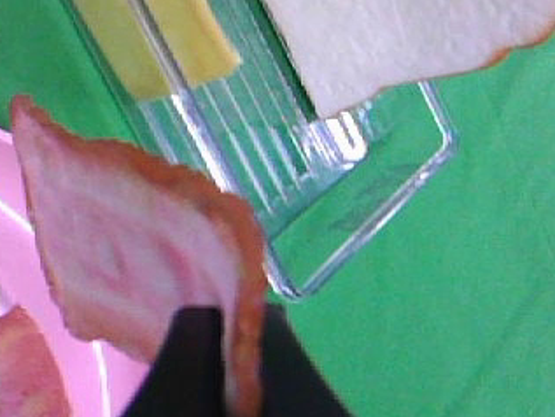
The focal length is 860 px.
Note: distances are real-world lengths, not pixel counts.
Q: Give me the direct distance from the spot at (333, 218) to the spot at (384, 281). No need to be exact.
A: About 69mm apart.
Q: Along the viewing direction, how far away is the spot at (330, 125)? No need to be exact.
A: Around 425mm.
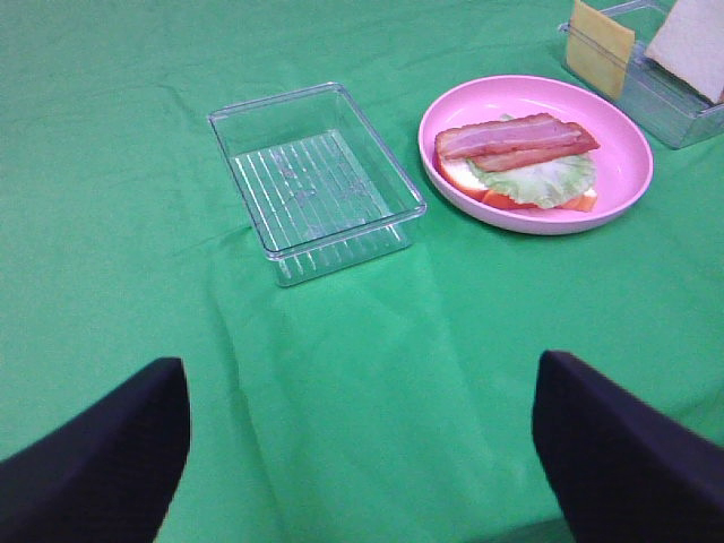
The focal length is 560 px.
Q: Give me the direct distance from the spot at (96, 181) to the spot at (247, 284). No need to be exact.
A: About 195mm apart.
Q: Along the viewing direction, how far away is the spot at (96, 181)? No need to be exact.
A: Around 523mm.
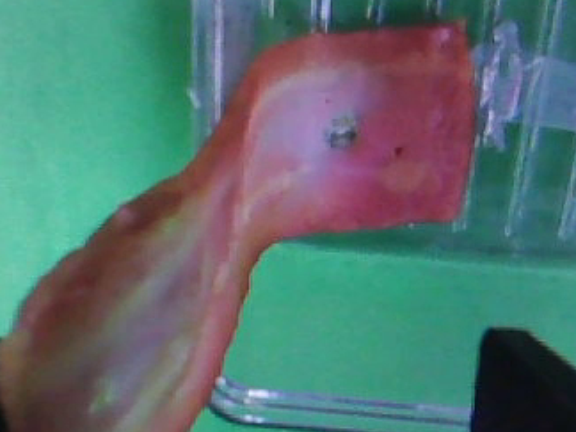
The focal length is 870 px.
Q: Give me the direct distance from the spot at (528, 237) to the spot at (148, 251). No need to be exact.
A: About 104mm apart.
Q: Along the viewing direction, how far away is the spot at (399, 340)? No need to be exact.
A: Around 207mm.
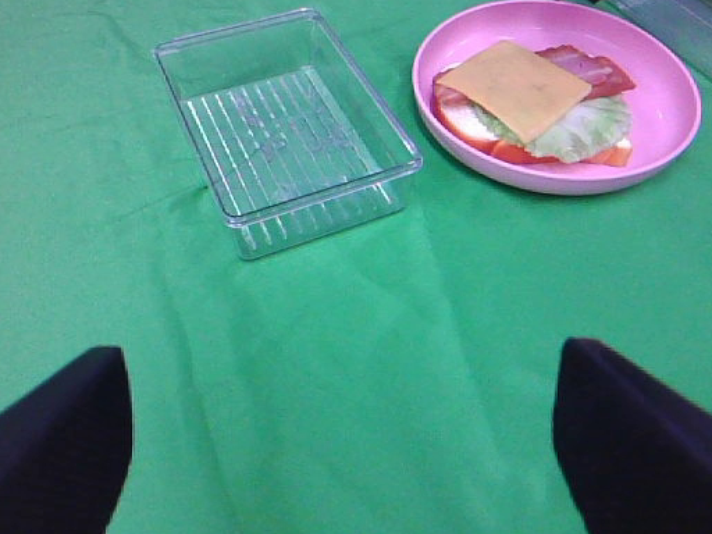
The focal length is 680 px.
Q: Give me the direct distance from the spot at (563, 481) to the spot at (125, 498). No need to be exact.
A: About 223mm apart.
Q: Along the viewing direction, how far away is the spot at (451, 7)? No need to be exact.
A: Around 619mm.
